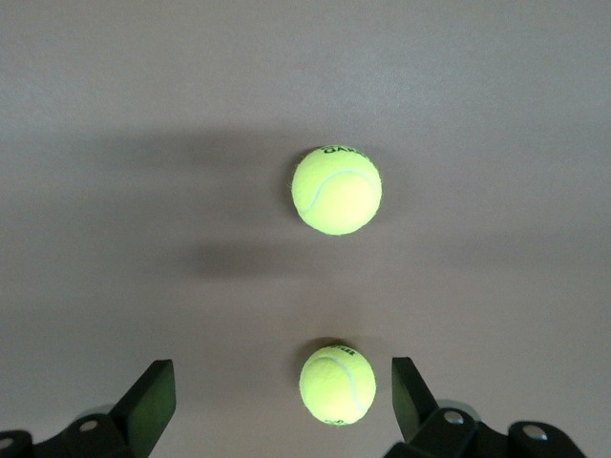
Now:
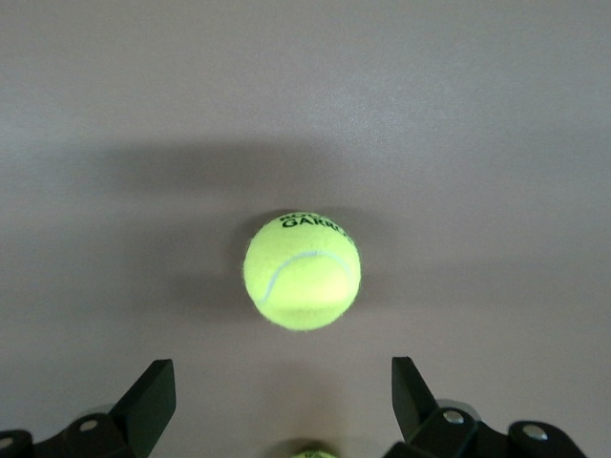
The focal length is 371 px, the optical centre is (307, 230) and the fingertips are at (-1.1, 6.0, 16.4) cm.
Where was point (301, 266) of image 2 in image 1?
[339, 180]
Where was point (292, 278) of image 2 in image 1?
[333, 189]
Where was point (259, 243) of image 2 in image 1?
[306, 165]
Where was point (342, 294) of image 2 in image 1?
[369, 203]
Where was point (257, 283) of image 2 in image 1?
[304, 195]
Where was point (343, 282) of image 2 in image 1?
[369, 193]
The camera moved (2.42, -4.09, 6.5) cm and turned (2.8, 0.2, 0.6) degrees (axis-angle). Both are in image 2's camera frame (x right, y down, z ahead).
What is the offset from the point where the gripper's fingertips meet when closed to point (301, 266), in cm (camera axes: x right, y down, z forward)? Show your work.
In image 1: (339, 180)
Lens distortion: small
With the camera's turn undone = (339, 180) rotated by (-2.8, -0.2, -0.6) degrees = (337, 198)
Parallax in y = 198 - 266 = -68 px
Pixels from centre = 198 - 230 = -32 px
Depth = (focal length * move down - pixels from centre * move ahead) / parallax = (371 * (-4.09) - (-32) * 6.5) / (-68) = (-1517.39 - (-208)) / (-68) = -1309.39 / (-68) = 19.3 cm
Right of the camera = (x - centre x) * depth / focal length = (301 - 307) * 19.3 / 371 = -0.3 cm
Down from the camera = (y - centre y) * depth / focal length = (266 - 230) * 19.3 / 371 = 1.9 cm
Offset = (right, down, depth) - fingertips = (-0.3, 1.9, 19.3) - (-1.1, 6.0, 16.4) = (0.8, -4.1, 2.9) cm
Between the fingers? no
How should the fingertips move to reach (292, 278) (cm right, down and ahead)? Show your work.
In image 1: (333, 189)
Lens distortion: small
With the camera's turn undone = (333, 189) rotated by (-2.8, -0.2, -0.6) degrees = (331, 207)
Parallax in y = 207 - 278 = -71 px
Pixels from centre = 207 - 230 = -23 px
Depth = (focal length * move down - pixels from centre * move ahead) / parallax = (371 * (-4.09) - (-23) * 6.5) / (-71) = (-1517.39 - (-149.5)) / (-71) = -1367.89 / (-71) = 19.3 cm
Right of the camera = (x - centre x) * depth / focal length = (292 - 307) * 19.3 / 371 = -0.8 cm
Down from the camera = (y - centre y) * depth / focal length = (278 - 230) * 19.3 / 371 = 2.5 cm
Offset = (right, down, depth) - fingertips = (-0.8, 2.5, 19.3) - (-1.1, 6.0, 16.4) = (0.3, -3.5, 2.9) cm
Between the fingers? no
